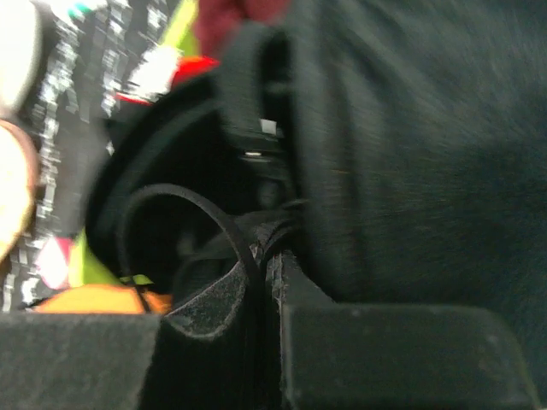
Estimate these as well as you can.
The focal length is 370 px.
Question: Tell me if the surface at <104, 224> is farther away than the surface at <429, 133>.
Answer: yes

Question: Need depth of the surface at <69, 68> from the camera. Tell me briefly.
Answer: 457mm.

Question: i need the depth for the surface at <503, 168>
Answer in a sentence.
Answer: That's 122mm.

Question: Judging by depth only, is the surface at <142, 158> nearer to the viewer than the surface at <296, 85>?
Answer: no

